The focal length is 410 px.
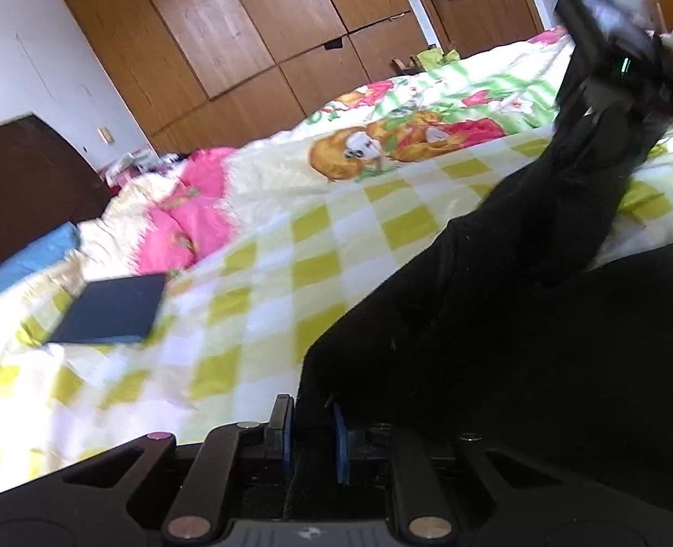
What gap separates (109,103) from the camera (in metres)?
1.789

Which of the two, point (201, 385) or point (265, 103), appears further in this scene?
point (265, 103)

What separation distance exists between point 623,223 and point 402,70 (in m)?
1.943

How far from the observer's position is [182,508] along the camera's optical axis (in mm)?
59

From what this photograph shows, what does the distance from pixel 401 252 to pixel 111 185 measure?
1292 millimetres

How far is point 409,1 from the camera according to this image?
1.843m

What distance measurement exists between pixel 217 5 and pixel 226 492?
7.497 feet

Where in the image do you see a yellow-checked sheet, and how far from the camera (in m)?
(251, 280), 0.494 m

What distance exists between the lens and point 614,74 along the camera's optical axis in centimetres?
21.3

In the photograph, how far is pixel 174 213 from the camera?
31.94 inches

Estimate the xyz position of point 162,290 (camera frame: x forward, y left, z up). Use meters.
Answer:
(0.610, 0.273, -0.025)

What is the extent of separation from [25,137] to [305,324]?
123.3 cm

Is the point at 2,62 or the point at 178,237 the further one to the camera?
the point at 2,62

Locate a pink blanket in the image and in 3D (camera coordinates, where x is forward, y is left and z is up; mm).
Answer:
(190,209), at (770, 284, 129)

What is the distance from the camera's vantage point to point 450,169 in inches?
20.25

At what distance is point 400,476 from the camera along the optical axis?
73 mm

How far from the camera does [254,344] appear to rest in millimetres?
381

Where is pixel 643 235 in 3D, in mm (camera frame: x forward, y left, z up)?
(272, -255, 37)

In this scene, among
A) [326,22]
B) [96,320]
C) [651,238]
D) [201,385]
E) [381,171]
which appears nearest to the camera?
[651,238]
